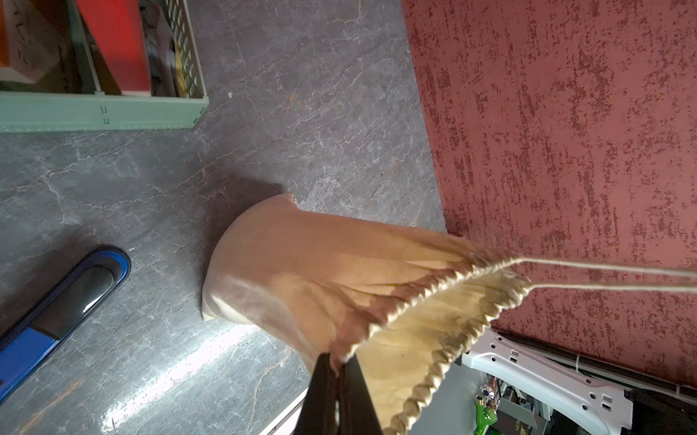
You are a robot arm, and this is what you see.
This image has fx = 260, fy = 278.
- Can you see whether point (x=246, y=365) or point (x=56, y=320) is farther from the camera?
= point (x=246, y=365)
- Identify the one closer to the camera: point (x=461, y=231) or point (x=192, y=194).
= point (x=192, y=194)
- Measure how much further back point (x=489, y=91) is relative to point (x=293, y=195). I need it in centimeters. Just the number.
= 18.6
- What depth does the camera see point (x=617, y=65) at (centimeters)? Just the number.
= 45.5
